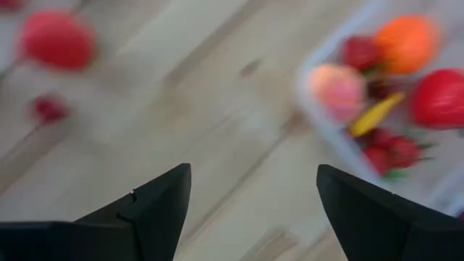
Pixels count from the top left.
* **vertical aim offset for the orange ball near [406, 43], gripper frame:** Up 5.9 cm
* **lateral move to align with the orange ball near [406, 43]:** Right 14.0 cm
